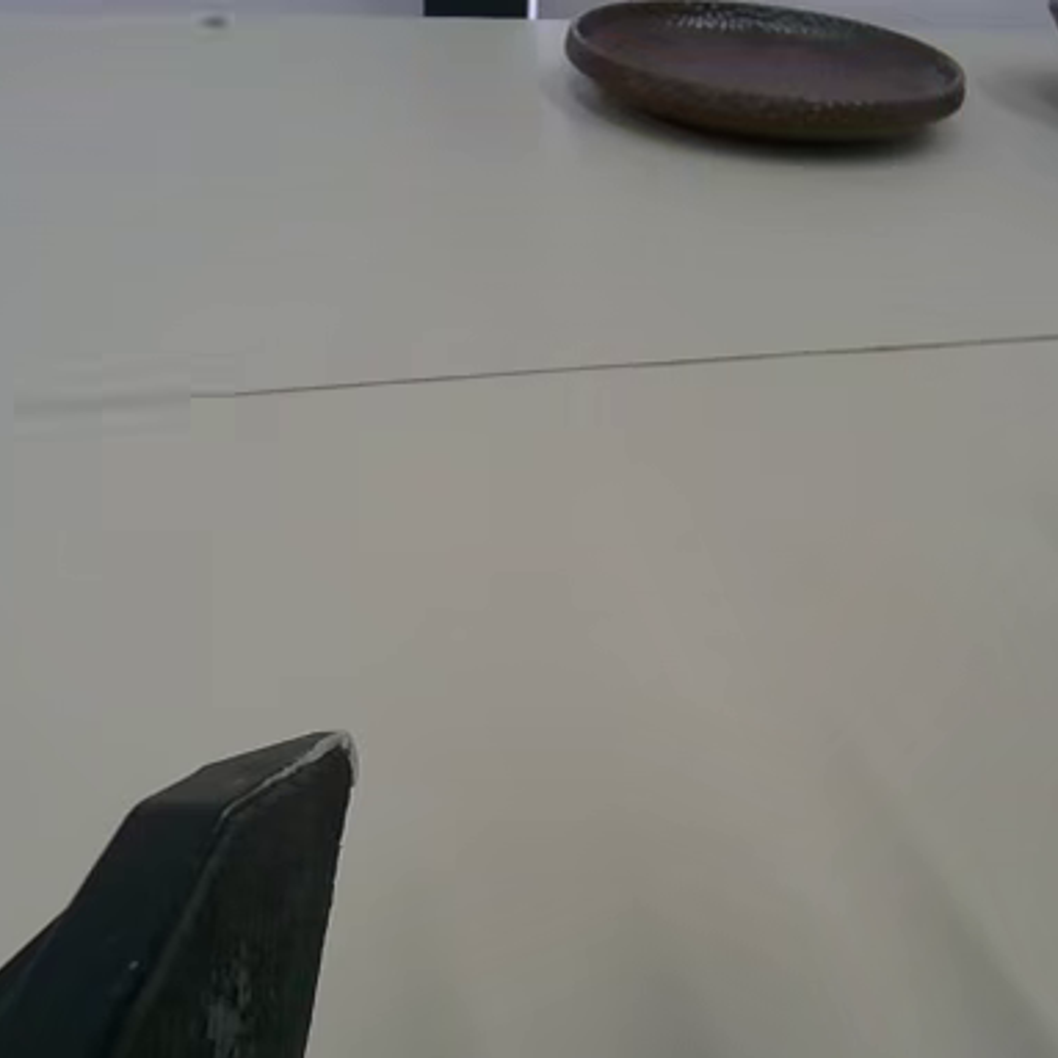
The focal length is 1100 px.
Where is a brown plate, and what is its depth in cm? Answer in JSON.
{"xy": [832, 70], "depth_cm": 51.0}
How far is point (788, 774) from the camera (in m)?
0.185
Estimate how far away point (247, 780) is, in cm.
8.0
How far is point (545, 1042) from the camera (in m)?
0.141
